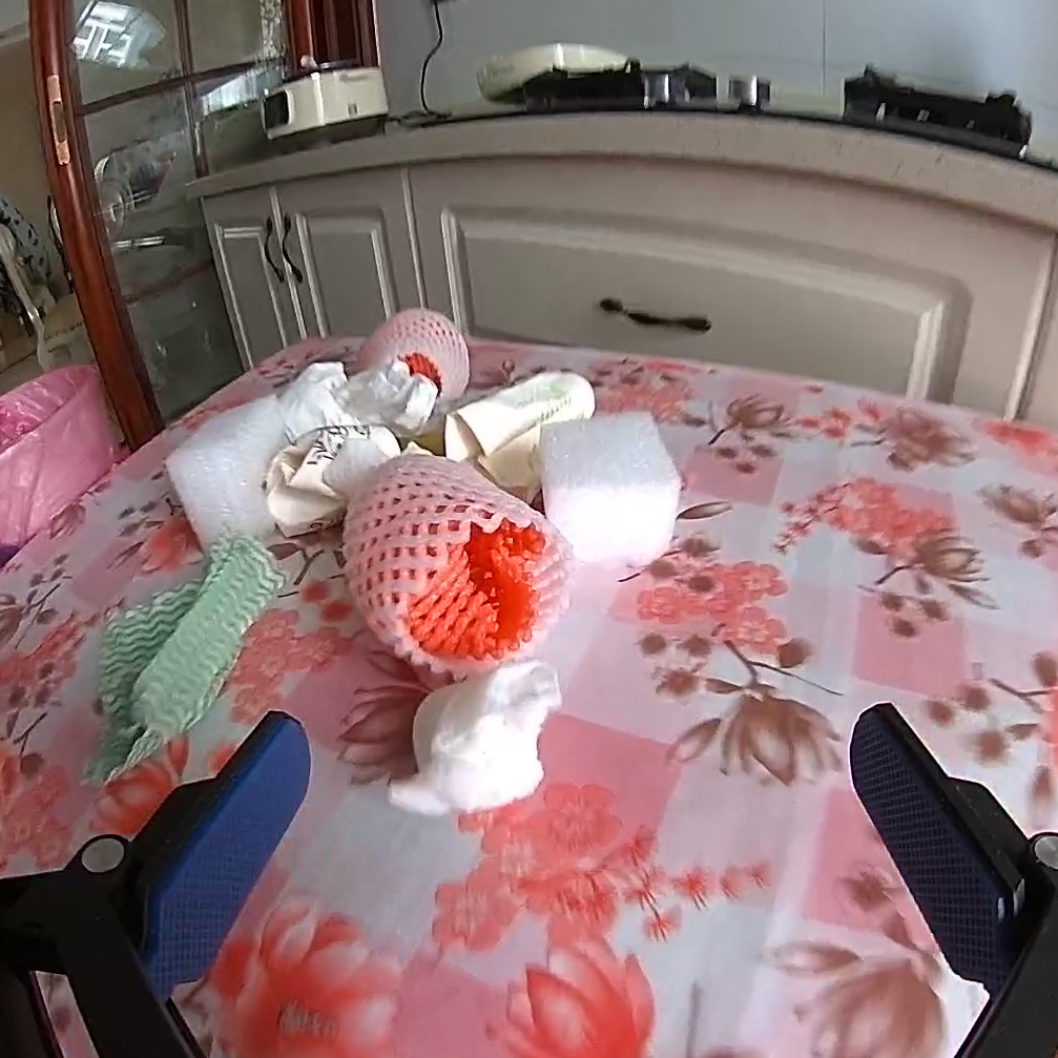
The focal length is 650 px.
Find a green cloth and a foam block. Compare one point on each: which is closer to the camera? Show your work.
Green cloth: at (166, 656), depth ≈ 23.0 cm
Foam block: at (609, 475), depth ≈ 29.9 cm
Depths: 23.0 < 29.9
Closer: green cloth
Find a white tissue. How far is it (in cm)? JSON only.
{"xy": [475, 731], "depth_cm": 20.2}
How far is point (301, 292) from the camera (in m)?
1.03
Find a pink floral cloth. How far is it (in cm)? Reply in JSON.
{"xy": [668, 978], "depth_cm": 16.9}
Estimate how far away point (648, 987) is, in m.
0.17
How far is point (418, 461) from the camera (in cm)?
27.3
